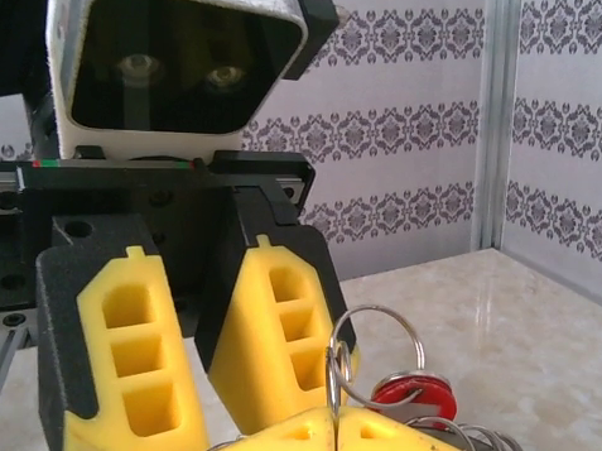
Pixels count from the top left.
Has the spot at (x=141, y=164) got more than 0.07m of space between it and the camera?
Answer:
yes
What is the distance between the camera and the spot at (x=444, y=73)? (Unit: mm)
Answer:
758mm
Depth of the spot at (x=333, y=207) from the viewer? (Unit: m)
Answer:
0.771m
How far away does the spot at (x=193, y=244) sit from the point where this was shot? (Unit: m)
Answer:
0.152m
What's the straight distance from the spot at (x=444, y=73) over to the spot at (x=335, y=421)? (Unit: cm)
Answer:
75.8cm
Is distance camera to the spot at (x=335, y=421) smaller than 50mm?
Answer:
no
